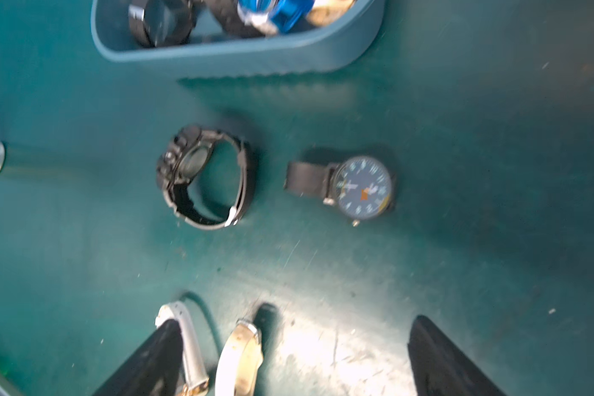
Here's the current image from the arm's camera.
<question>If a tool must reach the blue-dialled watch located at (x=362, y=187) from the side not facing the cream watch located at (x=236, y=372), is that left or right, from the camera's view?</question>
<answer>right</answer>
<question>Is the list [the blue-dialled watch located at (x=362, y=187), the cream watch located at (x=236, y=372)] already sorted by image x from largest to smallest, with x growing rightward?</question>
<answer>yes</answer>
